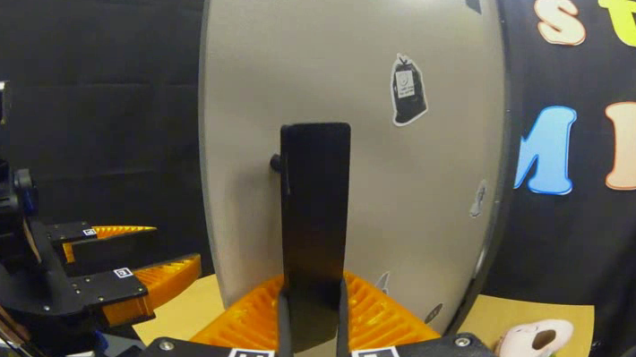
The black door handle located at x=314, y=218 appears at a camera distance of 11.1 cm.
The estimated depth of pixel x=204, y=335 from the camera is 8.0 cm.
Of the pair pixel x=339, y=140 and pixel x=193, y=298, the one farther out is pixel x=193, y=298.
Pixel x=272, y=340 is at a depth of 8.2 cm.
